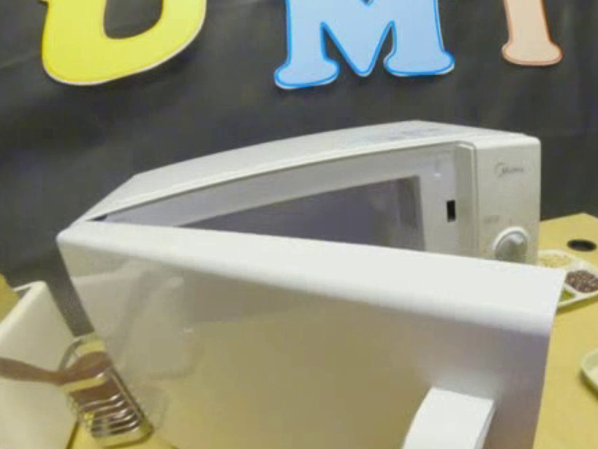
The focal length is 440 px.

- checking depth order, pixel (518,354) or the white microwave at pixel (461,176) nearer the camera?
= pixel (518,354)
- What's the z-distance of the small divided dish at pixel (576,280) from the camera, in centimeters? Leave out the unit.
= 51.9
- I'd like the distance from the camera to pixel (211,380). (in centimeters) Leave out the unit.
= 21.8
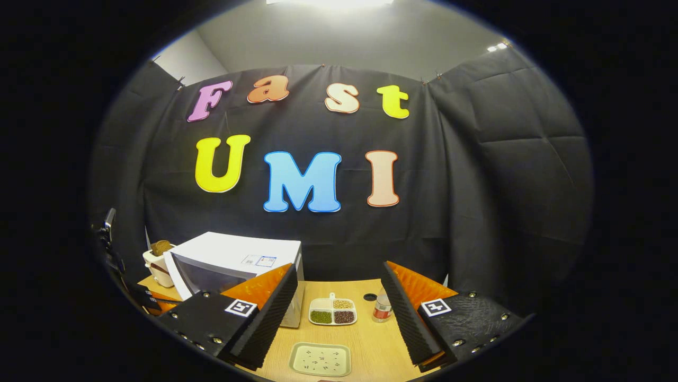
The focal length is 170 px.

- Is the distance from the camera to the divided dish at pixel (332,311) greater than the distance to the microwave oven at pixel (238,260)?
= yes
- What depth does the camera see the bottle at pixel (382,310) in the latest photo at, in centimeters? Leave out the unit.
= 36.5
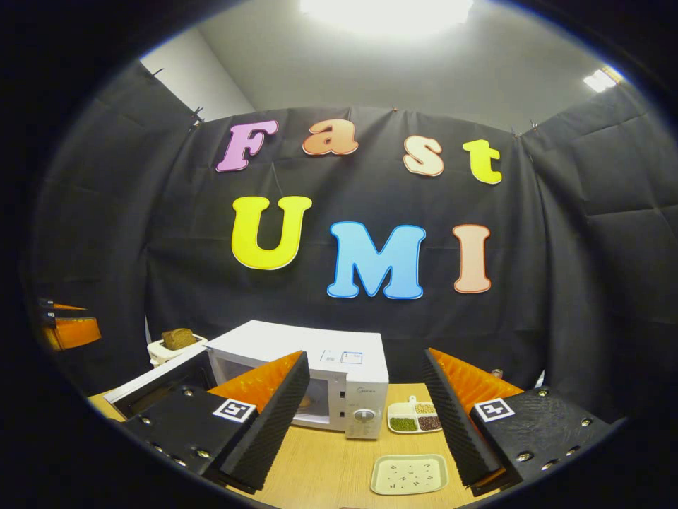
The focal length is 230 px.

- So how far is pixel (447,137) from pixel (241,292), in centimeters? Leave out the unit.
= 118.0
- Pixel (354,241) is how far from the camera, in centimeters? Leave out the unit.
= 80.4
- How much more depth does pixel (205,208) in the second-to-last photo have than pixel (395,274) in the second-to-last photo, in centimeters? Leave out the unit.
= 51.2
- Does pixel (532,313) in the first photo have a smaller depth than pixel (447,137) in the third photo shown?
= yes
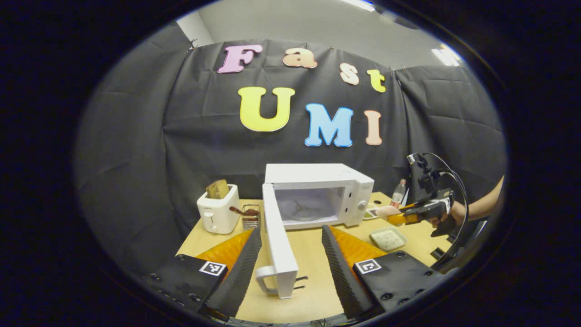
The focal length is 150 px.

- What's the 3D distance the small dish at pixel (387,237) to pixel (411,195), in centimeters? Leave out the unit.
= 67.8
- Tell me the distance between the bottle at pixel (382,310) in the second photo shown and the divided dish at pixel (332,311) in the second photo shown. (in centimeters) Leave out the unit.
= 17.6
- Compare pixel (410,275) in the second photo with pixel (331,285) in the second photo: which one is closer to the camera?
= pixel (410,275) in the second photo
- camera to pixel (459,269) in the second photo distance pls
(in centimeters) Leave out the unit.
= 53.2
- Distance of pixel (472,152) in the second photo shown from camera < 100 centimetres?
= yes
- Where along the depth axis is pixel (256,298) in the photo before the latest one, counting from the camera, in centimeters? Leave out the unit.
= 78.2
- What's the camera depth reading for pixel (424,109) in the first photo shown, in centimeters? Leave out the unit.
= 79.5
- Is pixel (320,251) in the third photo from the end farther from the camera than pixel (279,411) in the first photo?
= yes
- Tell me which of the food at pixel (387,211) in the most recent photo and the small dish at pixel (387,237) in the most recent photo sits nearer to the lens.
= food
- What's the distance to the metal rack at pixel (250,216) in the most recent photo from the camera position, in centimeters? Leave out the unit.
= 53.0
